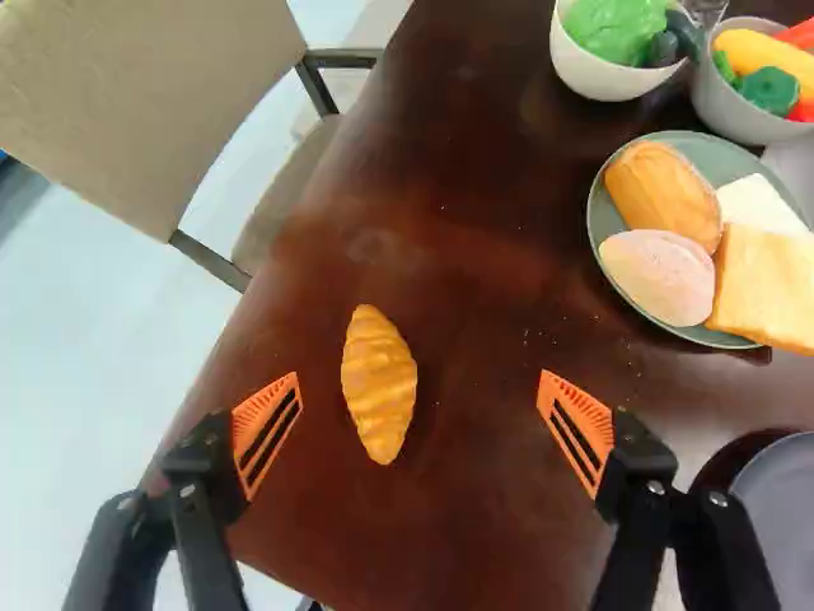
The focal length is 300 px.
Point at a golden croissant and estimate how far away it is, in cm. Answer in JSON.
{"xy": [379, 372], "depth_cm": 26.2}
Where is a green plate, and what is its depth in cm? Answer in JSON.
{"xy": [719, 159], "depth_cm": 34.6}
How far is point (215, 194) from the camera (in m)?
1.20
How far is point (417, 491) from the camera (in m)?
0.28
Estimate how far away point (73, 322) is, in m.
1.09
